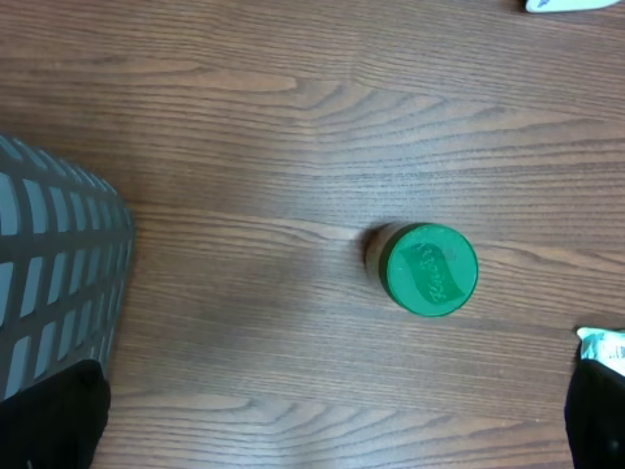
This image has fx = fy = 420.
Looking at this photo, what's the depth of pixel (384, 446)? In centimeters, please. 38.4 centimeters
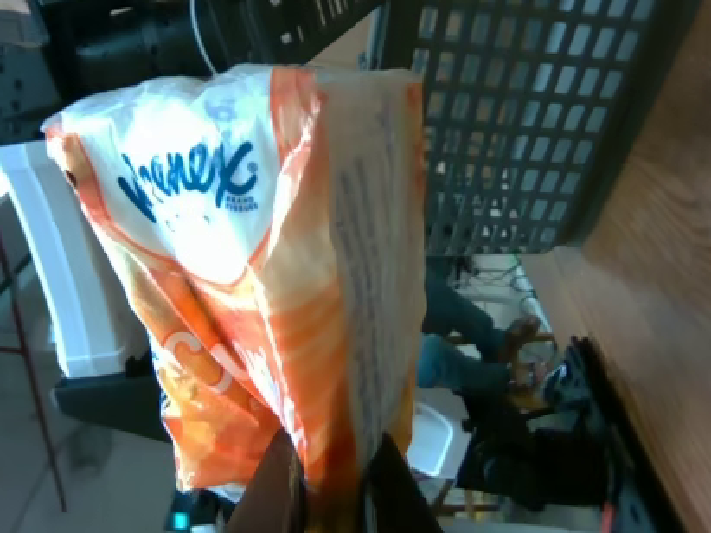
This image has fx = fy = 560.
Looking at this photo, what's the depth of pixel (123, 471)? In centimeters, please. 456.8 centimeters
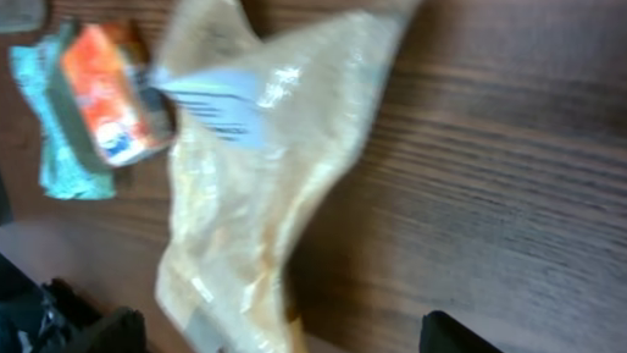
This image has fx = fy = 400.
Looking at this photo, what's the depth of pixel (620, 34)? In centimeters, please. 10.9 centimeters
